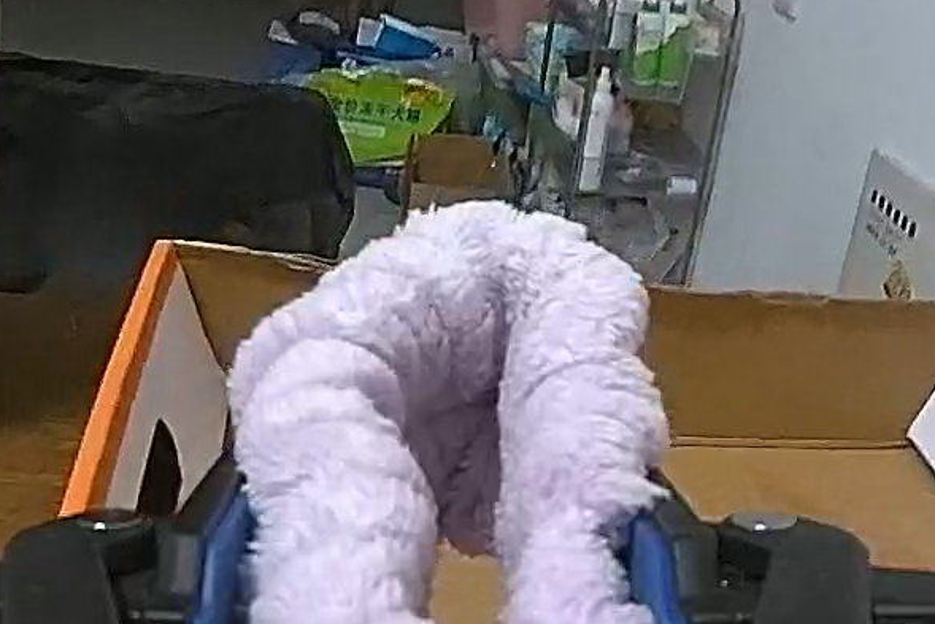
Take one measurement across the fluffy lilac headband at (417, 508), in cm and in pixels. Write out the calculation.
True span ~ 4.2 cm
Edge pixels: (254, 515), (649, 500)
Span in pixels = sqrt((649 - 254)**2 + (515 - 500)**2) = 395 px
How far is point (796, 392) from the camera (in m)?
0.449
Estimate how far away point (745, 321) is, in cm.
43.6
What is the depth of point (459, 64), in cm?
271.3
